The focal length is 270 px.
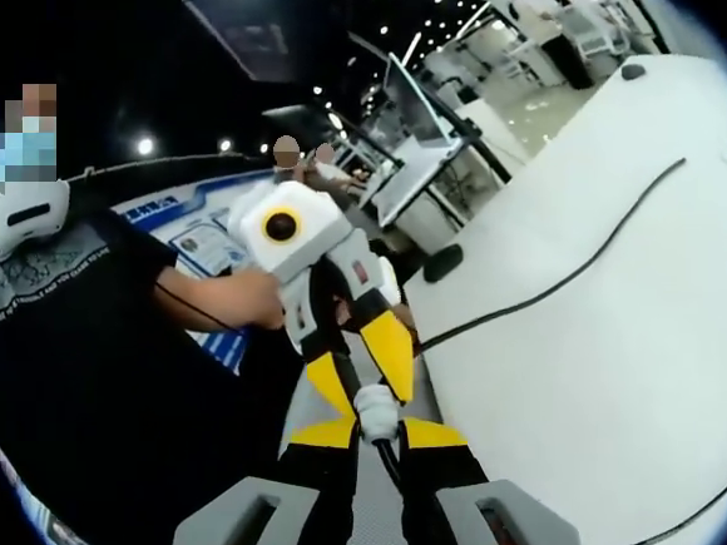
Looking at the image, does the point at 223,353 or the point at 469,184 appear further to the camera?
the point at 469,184

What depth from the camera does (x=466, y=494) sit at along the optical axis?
0.149 feet

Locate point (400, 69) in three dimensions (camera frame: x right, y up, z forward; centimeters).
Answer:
(7.2, 42.2, 42.6)

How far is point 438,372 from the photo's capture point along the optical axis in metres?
0.35

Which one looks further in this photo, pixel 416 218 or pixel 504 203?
pixel 416 218

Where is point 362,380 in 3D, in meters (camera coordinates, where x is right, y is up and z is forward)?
(-0.001, -0.150, 0.350)

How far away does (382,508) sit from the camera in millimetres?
197

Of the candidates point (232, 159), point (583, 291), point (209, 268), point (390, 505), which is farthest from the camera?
point (232, 159)

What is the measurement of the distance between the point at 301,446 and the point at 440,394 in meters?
0.29

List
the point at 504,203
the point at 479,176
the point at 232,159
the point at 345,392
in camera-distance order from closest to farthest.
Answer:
the point at 345,392, the point at 504,203, the point at 479,176, the point at 232,159

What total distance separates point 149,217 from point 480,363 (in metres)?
2.46

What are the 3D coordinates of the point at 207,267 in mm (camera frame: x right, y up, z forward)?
(-1250, 60, 1867)

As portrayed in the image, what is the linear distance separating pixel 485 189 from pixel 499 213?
1.88 meters

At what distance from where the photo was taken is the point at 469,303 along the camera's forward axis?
392mm

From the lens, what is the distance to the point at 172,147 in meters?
2.13

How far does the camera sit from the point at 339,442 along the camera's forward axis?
0.257 ft

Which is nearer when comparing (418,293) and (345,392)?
(345,392)

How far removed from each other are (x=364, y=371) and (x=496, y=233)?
1.117ft

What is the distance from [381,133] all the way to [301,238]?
5106mm

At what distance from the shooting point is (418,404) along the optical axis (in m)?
0.33

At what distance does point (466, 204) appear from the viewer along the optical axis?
7.196ft

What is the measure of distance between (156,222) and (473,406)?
2431 millimetres

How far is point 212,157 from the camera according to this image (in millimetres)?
2742
